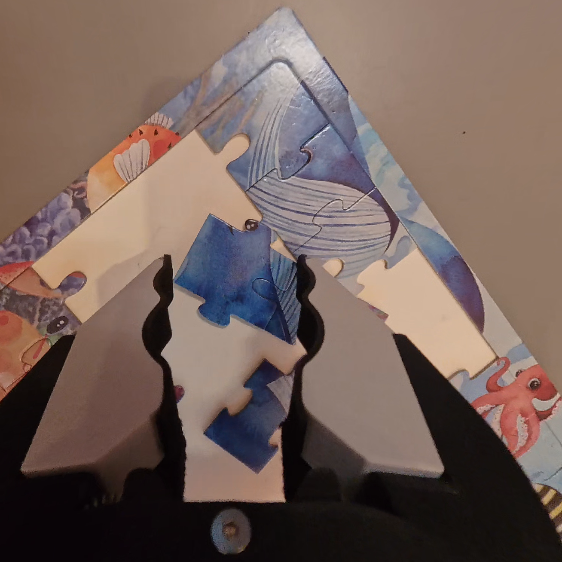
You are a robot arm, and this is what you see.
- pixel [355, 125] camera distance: 16 cm.
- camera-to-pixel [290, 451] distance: 16 cm.
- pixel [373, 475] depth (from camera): 6 cm.
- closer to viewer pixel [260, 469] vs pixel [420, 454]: Pixel [420, 454].
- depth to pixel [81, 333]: 8 cm.
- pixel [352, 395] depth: 8 cm.
